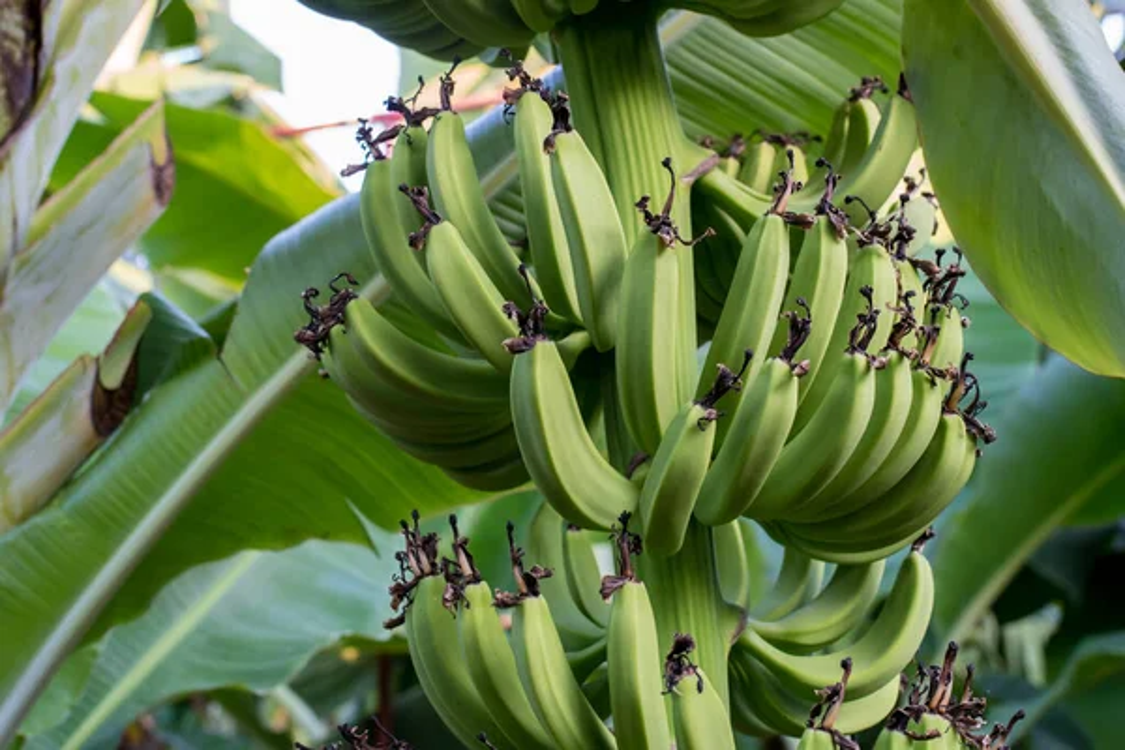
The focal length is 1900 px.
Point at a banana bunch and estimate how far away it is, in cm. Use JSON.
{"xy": [619, 351], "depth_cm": 100.5}
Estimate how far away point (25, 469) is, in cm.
134.3
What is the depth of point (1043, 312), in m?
1.05
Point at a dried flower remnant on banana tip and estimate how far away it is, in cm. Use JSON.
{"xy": [325, 314], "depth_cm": 106.4}
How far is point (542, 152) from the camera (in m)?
1.03
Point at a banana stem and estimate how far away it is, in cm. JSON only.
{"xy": [623, 102], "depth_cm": 107.6}
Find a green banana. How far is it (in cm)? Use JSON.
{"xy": [653, 329], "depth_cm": 99.1}
